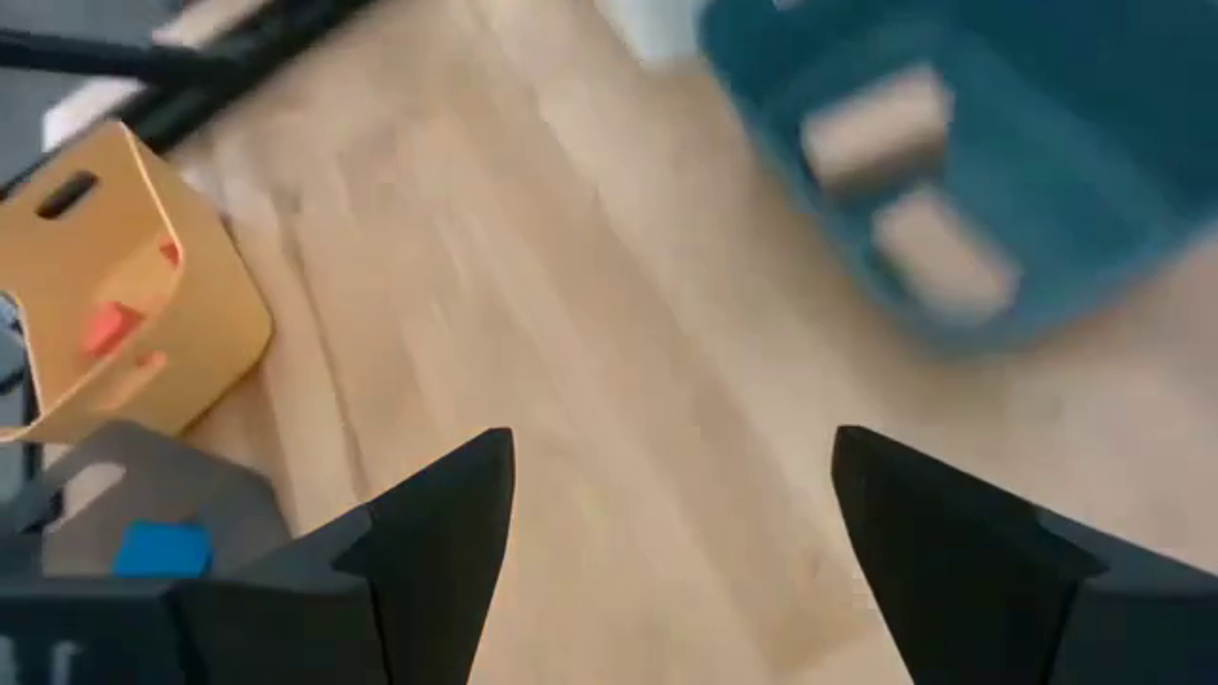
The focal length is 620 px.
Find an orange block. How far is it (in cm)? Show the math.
Position in the image: (117, 320)
Endpoints: (86, 350), (129, 307)
Apparent size = sqrt((129 - 86)^2 + (350 - 307)^2) = 61 px
Physical size: about 3.8 cm
Distance = focal length * physical size / apparent size = 620 * 3.8 / 61 = 38.6 cm
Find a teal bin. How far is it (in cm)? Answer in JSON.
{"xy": [1076, 174], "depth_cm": 26.9}
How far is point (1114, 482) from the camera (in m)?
0.23
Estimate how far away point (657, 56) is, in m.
0.37
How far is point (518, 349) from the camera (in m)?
0.33
